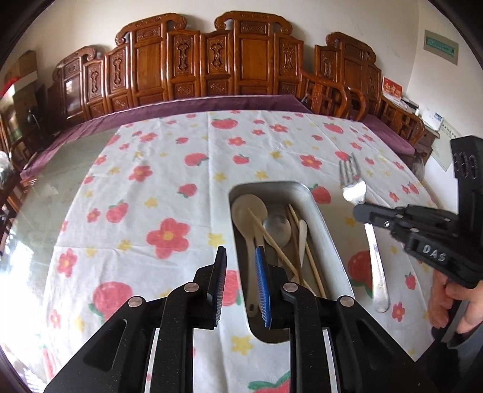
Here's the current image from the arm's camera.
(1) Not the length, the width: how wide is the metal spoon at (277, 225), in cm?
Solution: 3.3 centimeters
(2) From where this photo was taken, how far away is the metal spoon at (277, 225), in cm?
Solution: 26.1 centimeters
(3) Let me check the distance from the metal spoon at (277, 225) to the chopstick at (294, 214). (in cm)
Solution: 4.7 centimeters
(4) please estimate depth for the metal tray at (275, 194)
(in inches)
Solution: 11.4 inches
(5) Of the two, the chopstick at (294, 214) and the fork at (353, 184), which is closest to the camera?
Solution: the fork
